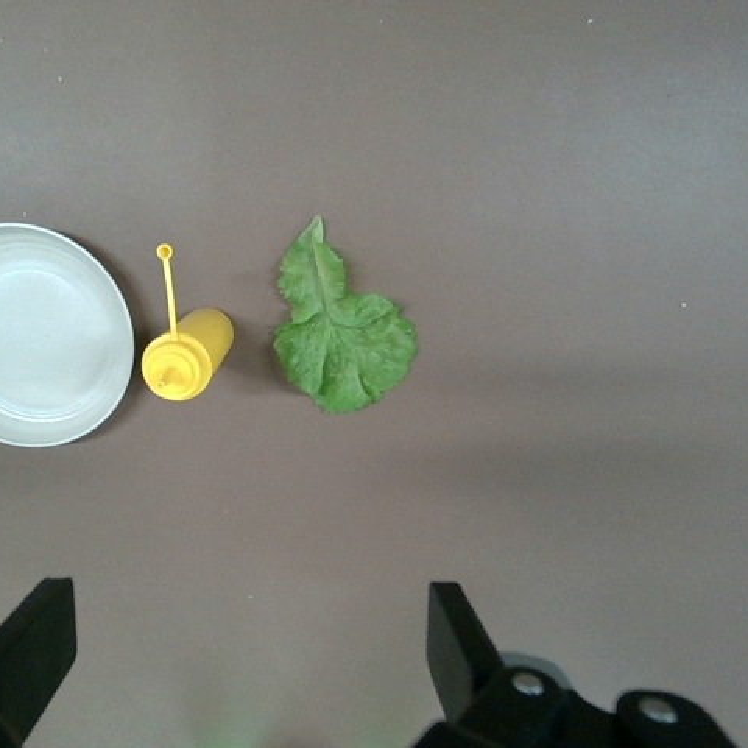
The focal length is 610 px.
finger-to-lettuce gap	15.0 in
